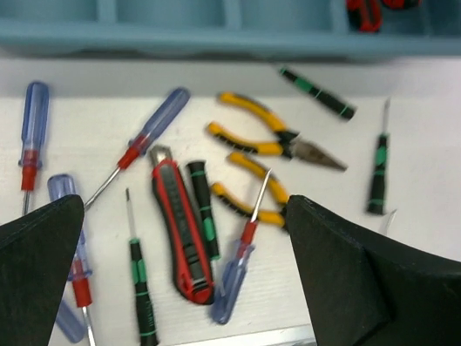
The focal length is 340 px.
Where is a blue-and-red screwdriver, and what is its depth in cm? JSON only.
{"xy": [179, 97], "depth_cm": 34.6}
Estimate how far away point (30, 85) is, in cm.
31.5
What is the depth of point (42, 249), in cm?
11.2
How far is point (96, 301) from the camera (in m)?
0.313
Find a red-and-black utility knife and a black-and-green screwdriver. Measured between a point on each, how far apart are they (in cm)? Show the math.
Red-and-black utility knife: at (192, 275), depth ≈ 31.8 cm
Black-and-green screwdriver: at (144, 306), depth ≈ 30.9 cm
Difference in the image plane ≈ 5.0 cm
Depth difference = 31.8 − 30.9 = 0.9 cm
Total distance = √(difference in the image plane² + depth difference²) = √(5.0² + 0.9²) = 5.1 cm
